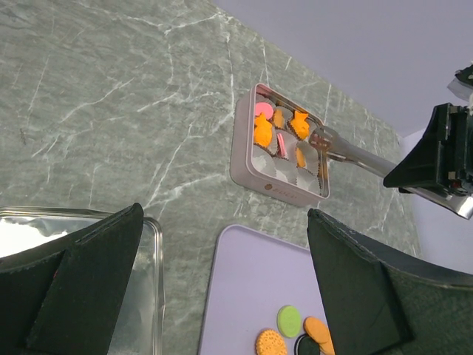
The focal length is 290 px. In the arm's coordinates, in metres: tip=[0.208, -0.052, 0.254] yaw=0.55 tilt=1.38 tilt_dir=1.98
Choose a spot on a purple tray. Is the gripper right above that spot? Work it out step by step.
Purple tray: pixel (263, 273)
Where the gripper would land: (107, 269)
Gap right in the image ≈ 0.227 m
Gap up in the image ≈ 0.016 m
Image right, in the arm's axes = (cos(yaw), sin(yaw)) = (cos(0.55), sin(0.55)) = (0.853, 0.523)
Image up, in the arm's axes = (-sin(yaw), cos(yaw)) = (-0.523, 0.853)
Move = gap right · image right + gap up · image up = 0.227 · (0.853, 0.523) + 0.016 · (-0.523, 0.853) = (0.185, 0.132) m
New position = tip + move = (0.208, -0.052) + (0.185, 0.132) = (0.393, 0.080) m
Distance to move = √(0.185² + 0.132²) = 0.227 m
Lined up (within 0.02 m)? 0.227 ≥ 0.02, so no
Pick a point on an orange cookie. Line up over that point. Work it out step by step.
Orange cookie: pixel (270, 343)
Where the gripper would land: (107, 269)
Gap right in the image ≈ 0.225 m
Gap up in the image ≈ -0.079 m
Image right, in the arm's axes = (cos(yaw), sin(yaw)) = (cos(0.55), sin(0.55)) = (0.853, 0.523)
Image up, in the arm's axes = (-sin(yaw), cos(yaw)) = (-0.523, 0.853)
Move = gap right · image right + gap up · image up = 0.225 · (0.853, 0.523) + (-0.079) · (-0.523, 0.853) = (0.233, 0.050) m
New position = tip + move = (0.208, -0.052) + (0.233, 0.050) = (0.441, -0.002) m
Distance to move = √(0.233² + 0.050²) = 0.238 m
Lined up to begin with (within 0.02 m)? 0.238 ≥ 0.02, so no
